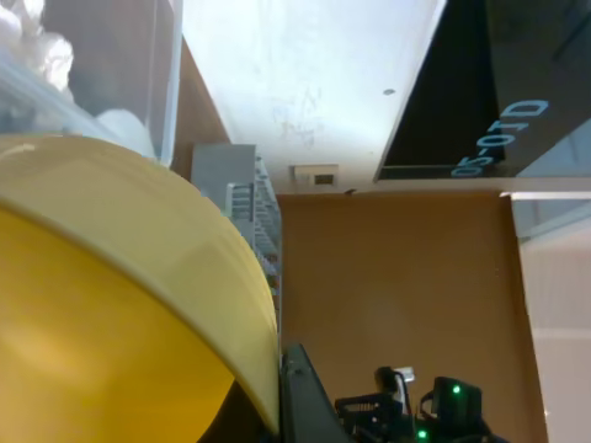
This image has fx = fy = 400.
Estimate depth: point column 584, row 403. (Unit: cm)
The depth of point column 584, row 403 is 137.3 cm.

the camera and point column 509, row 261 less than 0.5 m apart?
No.

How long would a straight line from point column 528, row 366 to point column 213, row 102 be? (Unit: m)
From point column 528, row 366 to point column 213, row 102 it is 1.017 m.

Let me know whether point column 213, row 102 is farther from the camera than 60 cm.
Yes.

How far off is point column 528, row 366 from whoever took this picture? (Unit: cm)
The distance between the lens and point column 528, row 366 is 105.3 cm.

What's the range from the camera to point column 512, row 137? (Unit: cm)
The camera sees point column 512, row 137 at a depth of 92.8 cm.

